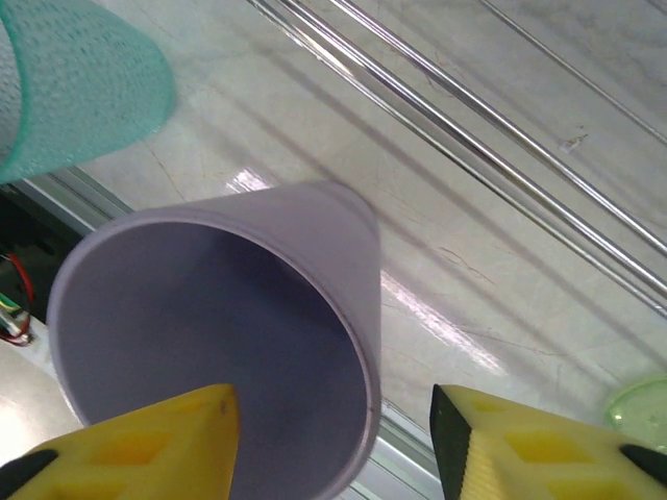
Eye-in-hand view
| viewer distance to the surface at (505,36) | 17.0 cm |
| closer one (the surface at (532,308), the surface at (153,444)) | The surface at (153,444) |
| depth to the surface at (415,197) | 19.9 cm |
| the surface at (505,36) to the surface at (315,270) straight line | 14.9 cm |
| depth of the surface at (478,166) | 18.8 cm |
